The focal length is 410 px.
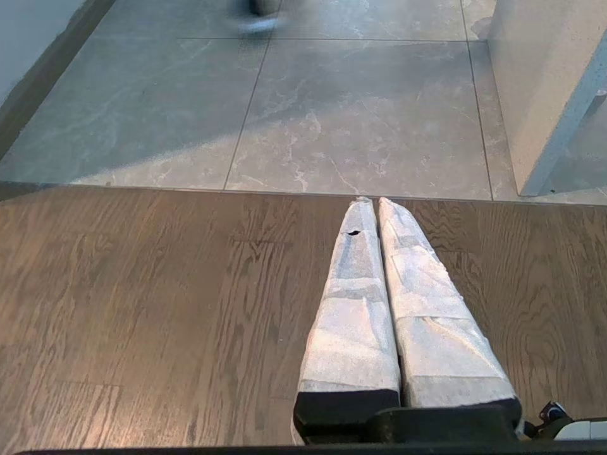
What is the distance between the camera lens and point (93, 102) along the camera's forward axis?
3.961 feet

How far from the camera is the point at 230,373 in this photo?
73.5 cm

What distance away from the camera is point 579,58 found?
2.068 ft

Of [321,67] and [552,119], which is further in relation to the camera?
[321,67]

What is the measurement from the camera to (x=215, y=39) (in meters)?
1.343

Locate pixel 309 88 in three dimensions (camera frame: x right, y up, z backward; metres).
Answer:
(0.017, 0.387, -1.162)

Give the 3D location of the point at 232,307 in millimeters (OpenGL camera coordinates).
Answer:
(-136, -155, -807)

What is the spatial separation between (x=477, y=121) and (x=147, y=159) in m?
0.840

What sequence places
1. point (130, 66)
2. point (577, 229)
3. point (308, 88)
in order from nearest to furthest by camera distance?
point (577, 229)
point (308, 88)
point (130, 66)

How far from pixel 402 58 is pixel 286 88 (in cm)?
35.9

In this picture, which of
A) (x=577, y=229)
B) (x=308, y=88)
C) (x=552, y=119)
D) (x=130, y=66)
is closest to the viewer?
(x=552, y=119)

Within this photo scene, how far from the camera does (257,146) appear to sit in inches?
41.30

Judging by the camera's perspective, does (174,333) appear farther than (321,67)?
No

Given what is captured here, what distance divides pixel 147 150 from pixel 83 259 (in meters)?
0.320

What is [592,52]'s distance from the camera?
1.940 ft

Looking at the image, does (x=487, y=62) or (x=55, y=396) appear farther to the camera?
(x=487, y=62)

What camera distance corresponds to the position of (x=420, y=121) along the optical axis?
104.9cm

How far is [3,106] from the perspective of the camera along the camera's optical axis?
1.113m

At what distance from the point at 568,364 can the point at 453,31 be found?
103.5 cm

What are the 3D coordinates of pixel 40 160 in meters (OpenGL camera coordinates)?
(-0.653, 0.166, -1.087)

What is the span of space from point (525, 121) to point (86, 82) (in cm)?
119.8

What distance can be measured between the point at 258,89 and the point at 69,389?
847mm

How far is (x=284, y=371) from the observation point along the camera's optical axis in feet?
2.380
